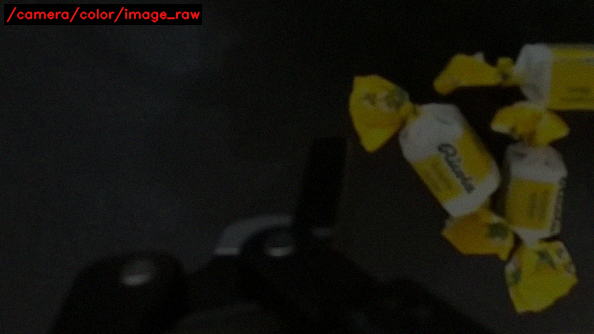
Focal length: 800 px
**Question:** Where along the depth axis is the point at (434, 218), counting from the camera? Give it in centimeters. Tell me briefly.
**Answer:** Close to 20.2 cm.

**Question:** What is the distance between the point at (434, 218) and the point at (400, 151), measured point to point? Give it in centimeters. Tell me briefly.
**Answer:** Around 2.0 cm, point to point.

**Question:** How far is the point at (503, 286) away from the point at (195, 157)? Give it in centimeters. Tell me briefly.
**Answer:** approx 8.6 cm

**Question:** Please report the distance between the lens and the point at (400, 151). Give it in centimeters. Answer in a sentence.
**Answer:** It's roughly 19.6 cm from the lens.

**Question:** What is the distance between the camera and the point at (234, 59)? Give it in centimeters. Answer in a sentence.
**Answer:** I'd estimate 19.1 cm.

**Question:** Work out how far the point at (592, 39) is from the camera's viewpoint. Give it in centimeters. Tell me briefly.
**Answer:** Maybe 17.9 cm.

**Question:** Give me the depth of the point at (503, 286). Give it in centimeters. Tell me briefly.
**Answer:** Looks like 20.9 cm.

